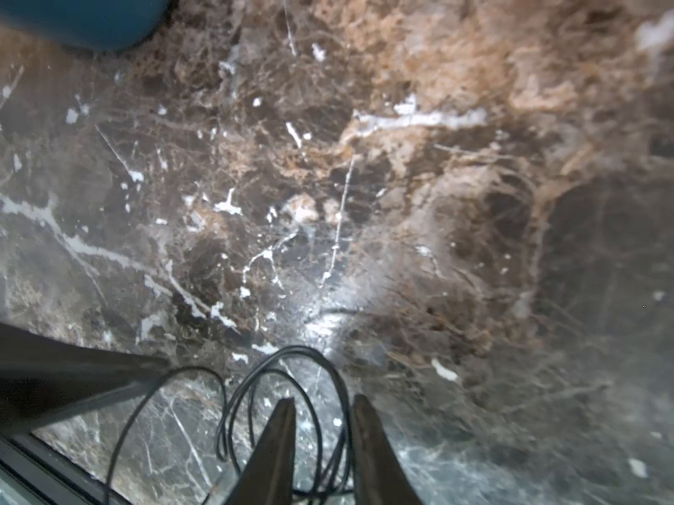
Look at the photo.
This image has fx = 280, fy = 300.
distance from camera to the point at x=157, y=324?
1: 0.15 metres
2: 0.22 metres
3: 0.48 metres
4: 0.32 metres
1: 0.15 metres
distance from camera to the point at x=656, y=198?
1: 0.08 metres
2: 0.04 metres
1: 0.08 metres
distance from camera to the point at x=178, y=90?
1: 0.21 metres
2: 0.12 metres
2: 0.12 metres
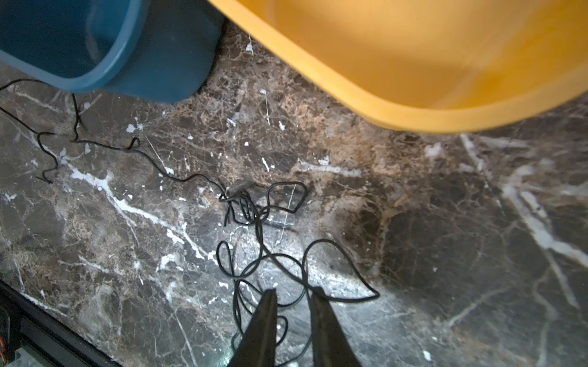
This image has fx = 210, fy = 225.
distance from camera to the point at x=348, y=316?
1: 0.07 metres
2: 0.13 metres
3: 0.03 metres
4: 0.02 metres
2: 0.13 metres
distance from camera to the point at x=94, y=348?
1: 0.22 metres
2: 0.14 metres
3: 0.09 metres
1: 0.22 metres
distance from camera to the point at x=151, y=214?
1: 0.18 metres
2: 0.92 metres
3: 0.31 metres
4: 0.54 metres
1: 0.18 metres
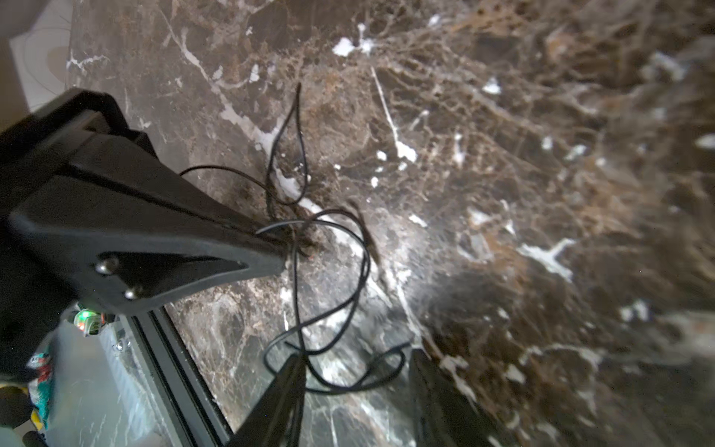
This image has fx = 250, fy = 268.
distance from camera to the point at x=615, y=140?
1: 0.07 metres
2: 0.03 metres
1: 0.07 metres
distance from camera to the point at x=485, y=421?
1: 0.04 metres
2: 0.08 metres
2: 0.08 metres
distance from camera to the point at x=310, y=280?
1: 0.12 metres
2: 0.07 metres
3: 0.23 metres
1: 0.12 metres
